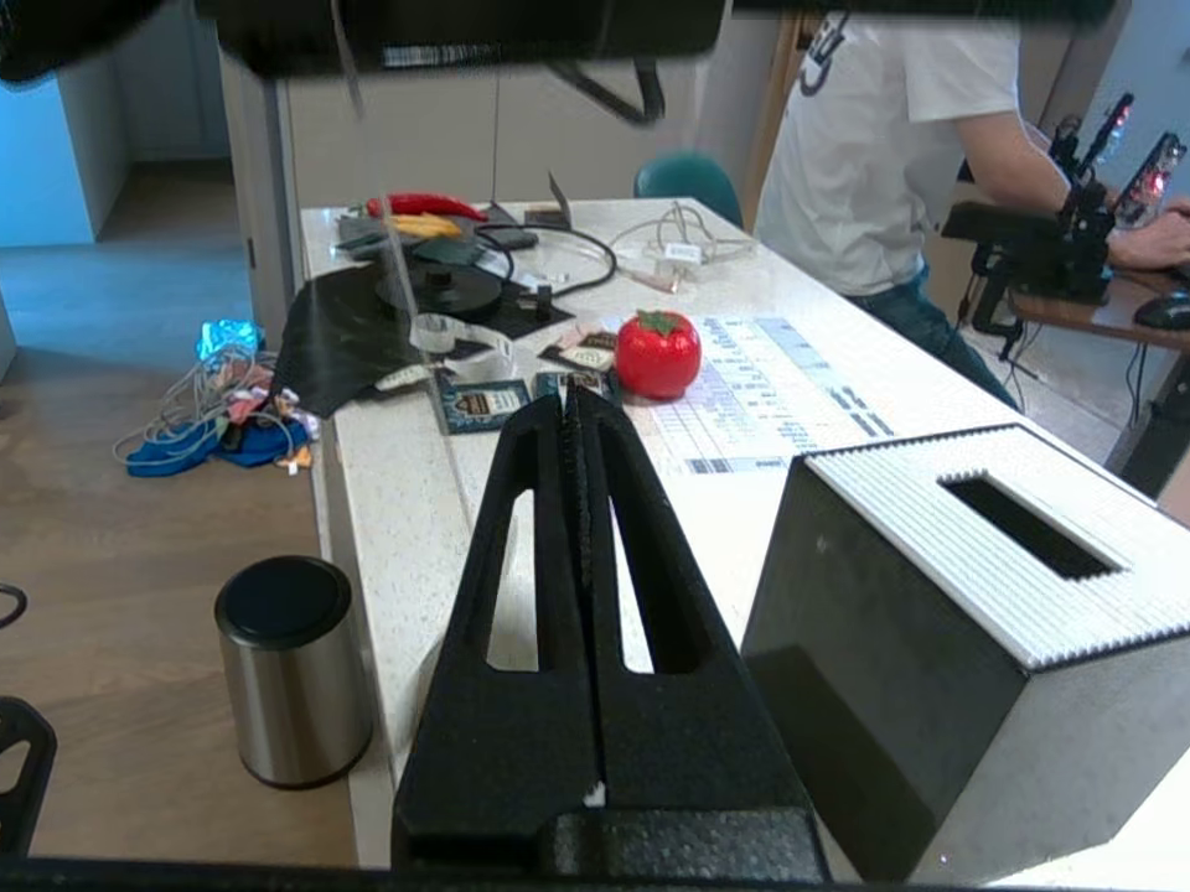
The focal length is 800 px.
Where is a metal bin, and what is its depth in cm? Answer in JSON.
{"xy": [291, 670], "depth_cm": 118.5}
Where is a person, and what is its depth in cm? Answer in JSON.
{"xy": [895, 148], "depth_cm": 123.7}
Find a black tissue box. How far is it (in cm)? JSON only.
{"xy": [1005, 621], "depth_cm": 27.9}
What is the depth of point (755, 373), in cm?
78.7
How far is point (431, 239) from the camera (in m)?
1.013
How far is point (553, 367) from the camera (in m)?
0.791
